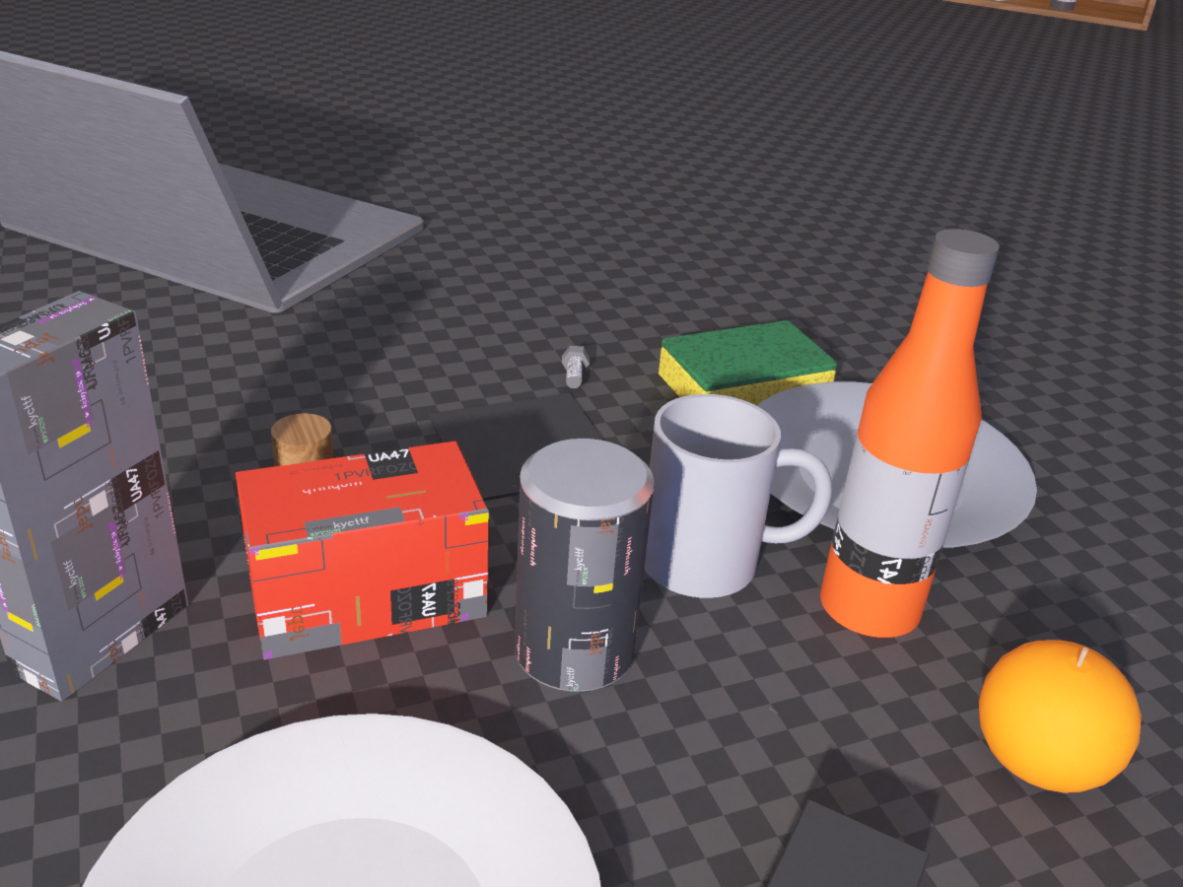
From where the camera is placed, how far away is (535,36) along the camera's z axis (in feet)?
5.671

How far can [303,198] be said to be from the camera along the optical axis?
1.098m

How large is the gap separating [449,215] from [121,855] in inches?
30.12

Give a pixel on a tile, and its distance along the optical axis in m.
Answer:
(510, 437), 0.785 m

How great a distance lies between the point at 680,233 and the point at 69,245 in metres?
0.568

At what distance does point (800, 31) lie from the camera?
1.874m

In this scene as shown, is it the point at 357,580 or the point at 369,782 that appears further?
the point at 357,580

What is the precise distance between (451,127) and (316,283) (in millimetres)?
466

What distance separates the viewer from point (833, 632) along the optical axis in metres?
0.642

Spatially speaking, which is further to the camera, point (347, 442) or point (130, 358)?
point (347, 442)

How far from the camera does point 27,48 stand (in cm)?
150.3

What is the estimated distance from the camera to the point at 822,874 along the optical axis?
0.465 m

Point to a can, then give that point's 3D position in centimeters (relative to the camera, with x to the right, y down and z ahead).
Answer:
(581, 562), at (-0.5, 5.7, 53.7)

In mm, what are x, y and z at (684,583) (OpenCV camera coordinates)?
(55, 83, 656)

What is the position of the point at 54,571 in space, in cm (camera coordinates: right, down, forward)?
(-25.5, 6.1, 53.0)

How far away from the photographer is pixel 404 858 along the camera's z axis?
19.49 inches

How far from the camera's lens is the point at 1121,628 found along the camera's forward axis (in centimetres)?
66.1

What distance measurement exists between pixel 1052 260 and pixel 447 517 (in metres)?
0.790

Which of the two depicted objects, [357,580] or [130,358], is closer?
[130,358]
